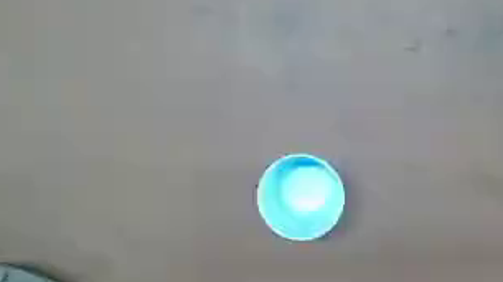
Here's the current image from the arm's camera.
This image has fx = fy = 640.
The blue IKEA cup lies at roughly 63.6 centimeters from the camera.
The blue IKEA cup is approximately 8.1 centimeters in width.
